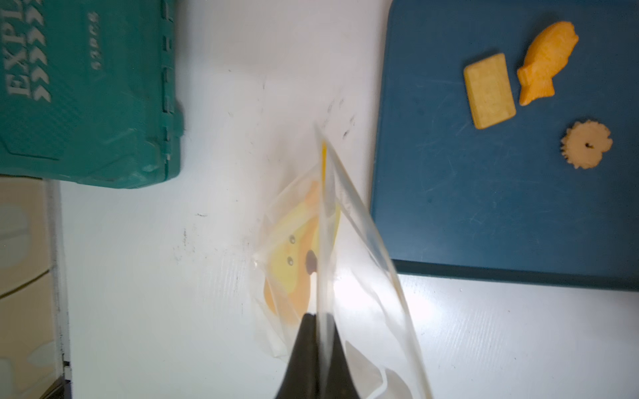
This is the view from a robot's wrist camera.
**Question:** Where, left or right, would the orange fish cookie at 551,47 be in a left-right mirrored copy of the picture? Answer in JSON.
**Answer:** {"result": "left"}

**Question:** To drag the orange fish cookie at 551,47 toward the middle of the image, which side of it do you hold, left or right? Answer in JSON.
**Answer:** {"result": "left"}

